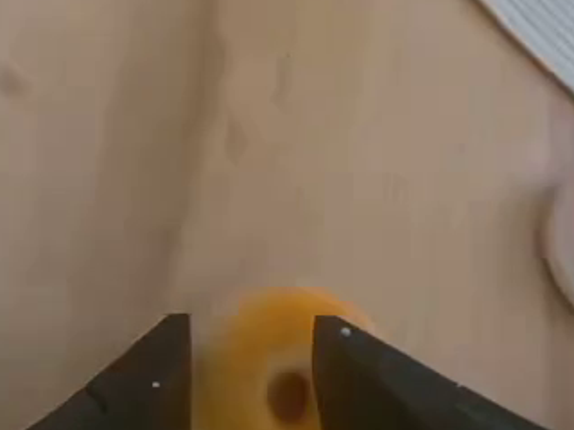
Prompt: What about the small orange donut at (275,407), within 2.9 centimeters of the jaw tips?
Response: Yes.

